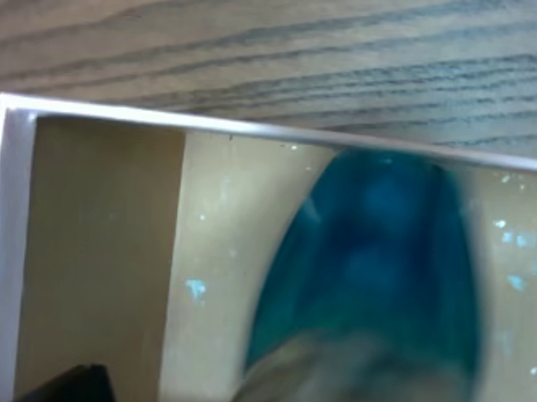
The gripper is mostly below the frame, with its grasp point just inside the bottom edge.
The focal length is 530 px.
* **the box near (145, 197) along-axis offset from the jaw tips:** 10 centimeters
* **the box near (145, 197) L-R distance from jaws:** 7 centimeters left
